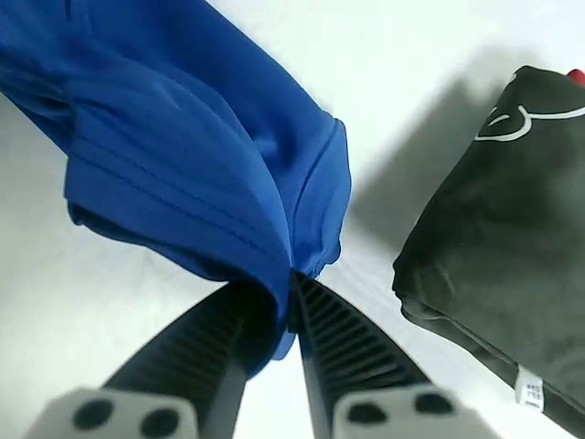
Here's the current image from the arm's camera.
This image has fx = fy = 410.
How far is the point at (495, 161) from me, looking through this camera? 200 mm
How far is the point at (37, 238) from me, looking through this camera? 201 mm
How far is the point at (553, 129) from me, looking through this camera? 201 mm
